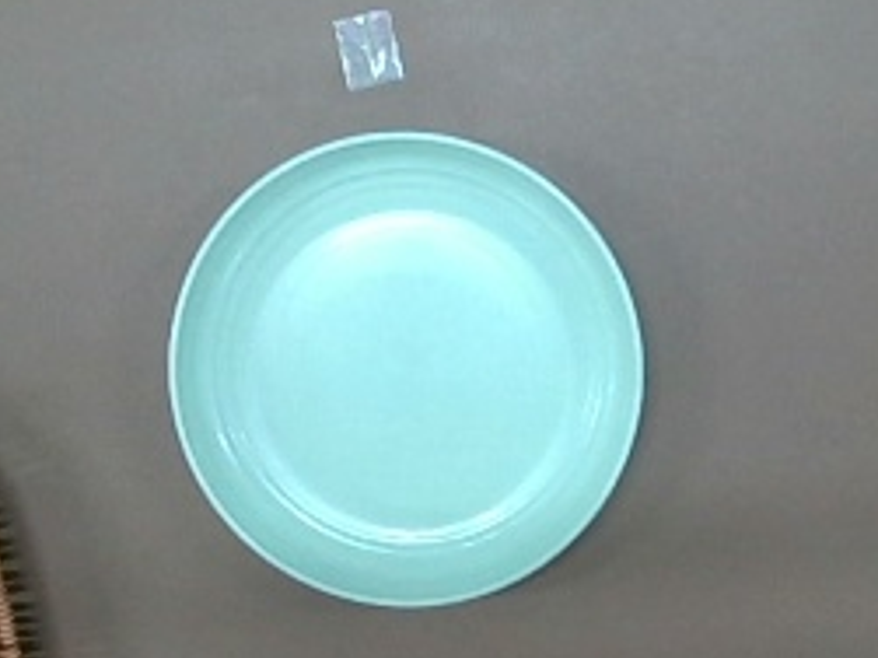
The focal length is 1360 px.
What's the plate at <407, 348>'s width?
That'd be about 8 in.
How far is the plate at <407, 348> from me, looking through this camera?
It's about 23 in away.
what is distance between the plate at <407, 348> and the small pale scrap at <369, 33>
I'd say 5 in.
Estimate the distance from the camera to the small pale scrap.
22 in from the camera.
